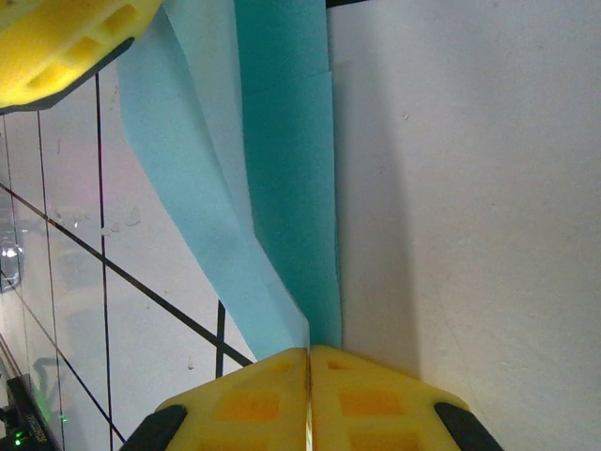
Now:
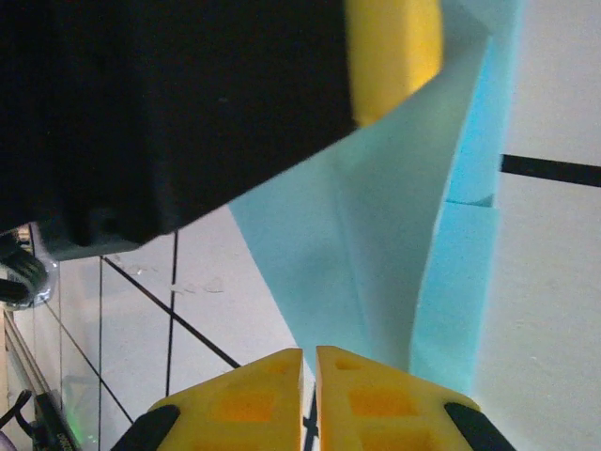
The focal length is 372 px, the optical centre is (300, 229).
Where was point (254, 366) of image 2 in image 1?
on the gripper
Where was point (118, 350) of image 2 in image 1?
[69, 317]
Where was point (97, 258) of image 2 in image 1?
[43, 224]
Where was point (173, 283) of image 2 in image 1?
[102, 227]
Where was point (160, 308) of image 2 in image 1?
[96, 259]
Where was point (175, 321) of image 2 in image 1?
[107, 268]
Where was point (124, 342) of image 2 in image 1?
[73, 306]
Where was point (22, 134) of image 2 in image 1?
out of view
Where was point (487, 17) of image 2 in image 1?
out of view
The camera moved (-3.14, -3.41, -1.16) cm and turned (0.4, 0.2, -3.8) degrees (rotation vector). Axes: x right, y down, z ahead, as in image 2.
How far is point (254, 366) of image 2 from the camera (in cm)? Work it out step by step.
Match in image 1: it moves with the camera, so can't triangulate
Depth by eye ≈ 7.9 cm
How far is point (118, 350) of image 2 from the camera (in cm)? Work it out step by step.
Match in image 1: (69, 317)
Lens distortion: small
With the camera's turn undone = (69, 317) rotated by (-0.4, -0.2, 3.8) degrees = (61, 304)
Parallax in x = 61 - 118 = -57 px
Pixels from centre = 61 - 300 = -239 px
Depth = (focal length * move right - pixels from centre * move ahead) / parallax = (372 * (-3.14) - (-239) * (-1.16)) / (-57) = (-1168.08 - 277.24) / (-57) = -1445.32 / (-57) = 25.4 cm
